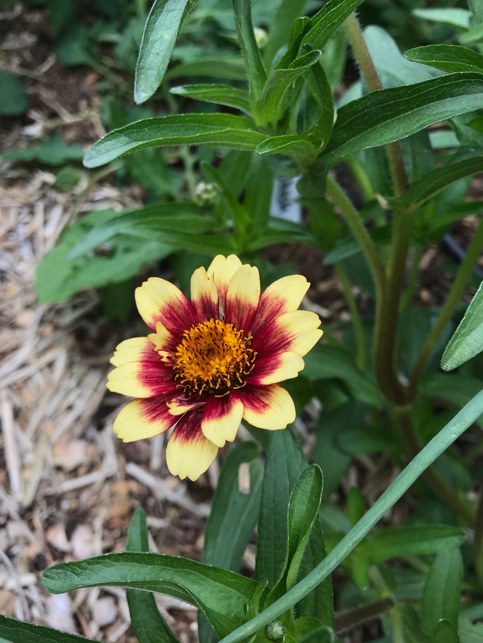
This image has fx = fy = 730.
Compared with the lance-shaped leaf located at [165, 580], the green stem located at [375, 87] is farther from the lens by 32 mm.
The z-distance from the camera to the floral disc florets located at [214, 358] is 145 mm.
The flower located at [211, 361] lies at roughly 145 mm from the camera.
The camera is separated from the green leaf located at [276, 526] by 150 mm.
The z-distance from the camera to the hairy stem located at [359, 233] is 166 mm.
